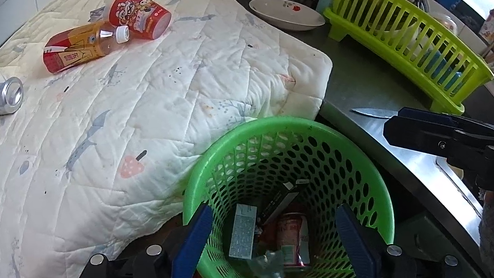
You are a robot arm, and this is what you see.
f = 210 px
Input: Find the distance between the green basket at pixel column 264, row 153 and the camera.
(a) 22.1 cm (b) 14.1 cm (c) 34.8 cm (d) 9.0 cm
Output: (c)
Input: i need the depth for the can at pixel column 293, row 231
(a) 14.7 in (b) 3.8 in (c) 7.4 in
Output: (a)
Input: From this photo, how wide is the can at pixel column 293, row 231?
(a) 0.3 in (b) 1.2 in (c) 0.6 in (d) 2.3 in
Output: (d)
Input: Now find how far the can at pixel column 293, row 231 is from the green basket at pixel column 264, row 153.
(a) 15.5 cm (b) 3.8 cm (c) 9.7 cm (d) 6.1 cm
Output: (a)
